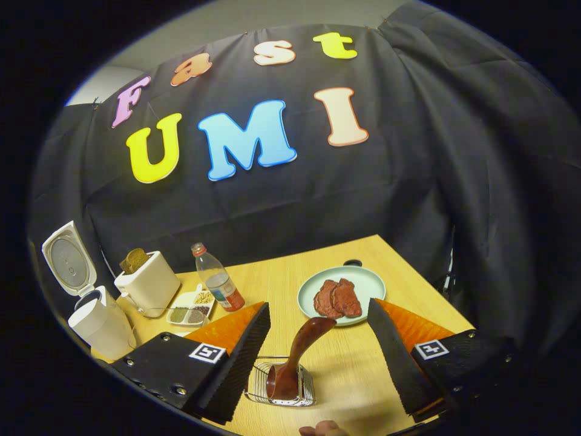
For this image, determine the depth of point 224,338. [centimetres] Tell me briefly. Maybe 8.0 centimeters.
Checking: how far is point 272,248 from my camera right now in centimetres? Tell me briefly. I'd say 79.0 centimeters.
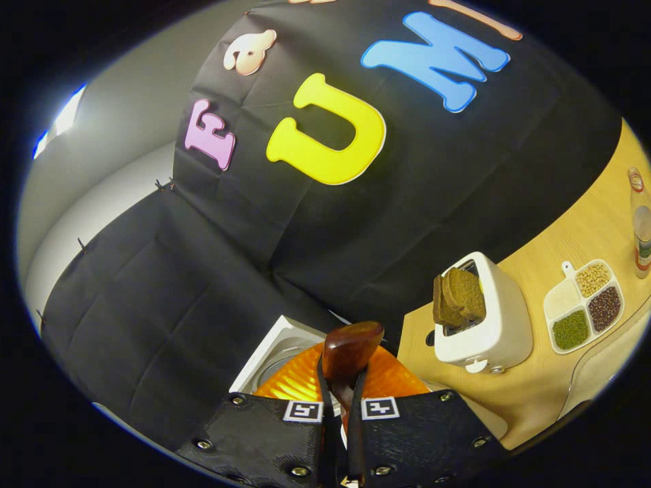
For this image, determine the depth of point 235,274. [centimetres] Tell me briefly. Maybe 88.3 centimeters.
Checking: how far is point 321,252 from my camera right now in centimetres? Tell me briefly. I'd say 77.5 centimeters.
